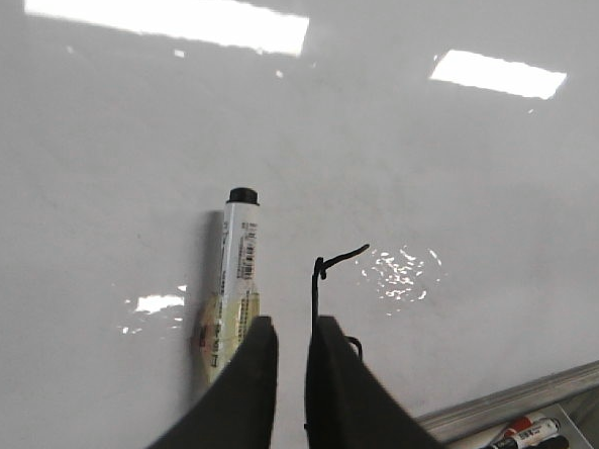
<question>How far are the marker at (x=237, y=261) and point (x=478, y=90) from each other?
(A) 464 mm
(B) 104 mm
(C) 49 mm
(D) 219 mm</question>
<answer>(D)</answer>
<question>How far are point (x=372, y=84) and point (x=531, y=276) from each other?
(A) 33 mm
(B) 107 mm
(C) 60 mm
(D) 192 mm</question>
<answer>(D)</answer>
<question>How far are point (x=298, y=102) and point (x=116, y=114) from each other?
(A) 193 mm
(B) 95 mm
(C) 46 mm
(D) 23 mm</question>
<answer>(B)</answer>
